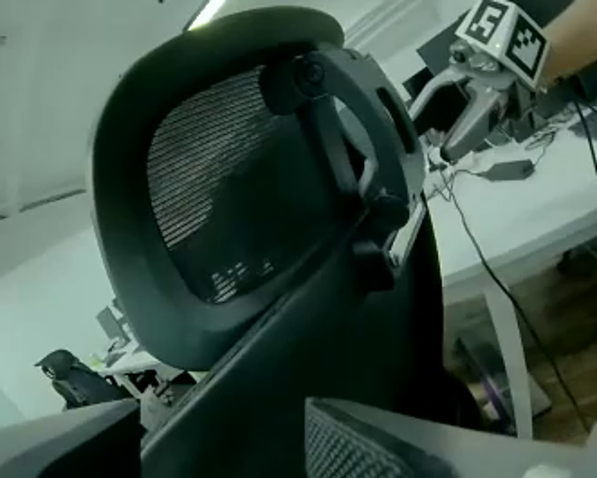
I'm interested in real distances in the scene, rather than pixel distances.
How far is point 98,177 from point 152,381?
1943 mm

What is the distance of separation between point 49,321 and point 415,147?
380.0cm

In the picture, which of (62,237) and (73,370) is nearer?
(73,370)

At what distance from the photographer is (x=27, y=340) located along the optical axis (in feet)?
6.48

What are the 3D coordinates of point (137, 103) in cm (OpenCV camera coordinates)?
(-7.3, -6.9, 11.2)

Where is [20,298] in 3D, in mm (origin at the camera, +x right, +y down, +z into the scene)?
(-3233, 630, 2094)

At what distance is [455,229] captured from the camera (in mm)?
636

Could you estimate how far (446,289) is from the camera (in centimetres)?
53.1

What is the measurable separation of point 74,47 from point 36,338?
317.6 cm

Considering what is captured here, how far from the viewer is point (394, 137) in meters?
0.17

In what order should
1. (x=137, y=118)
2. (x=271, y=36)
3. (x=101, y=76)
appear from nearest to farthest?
(x=137, y=118) < (x=271, y=36) < (x=101, y=76)

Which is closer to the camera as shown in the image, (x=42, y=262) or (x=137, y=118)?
(x=137, y=118)

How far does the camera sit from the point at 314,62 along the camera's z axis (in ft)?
0.51

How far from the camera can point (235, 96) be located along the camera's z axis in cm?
16.0

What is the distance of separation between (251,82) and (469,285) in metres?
0.53

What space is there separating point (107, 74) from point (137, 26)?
2.090ft

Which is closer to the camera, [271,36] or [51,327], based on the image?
[271,36]

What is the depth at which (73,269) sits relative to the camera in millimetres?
2790

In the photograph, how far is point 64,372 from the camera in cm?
101.5

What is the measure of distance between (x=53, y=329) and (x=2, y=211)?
5.854 feet

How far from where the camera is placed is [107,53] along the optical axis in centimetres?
204.8

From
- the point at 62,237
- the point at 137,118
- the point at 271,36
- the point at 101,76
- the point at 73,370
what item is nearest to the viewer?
the point at 137,118

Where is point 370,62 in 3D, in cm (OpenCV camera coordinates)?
(5.5, -12.2, 18.1)
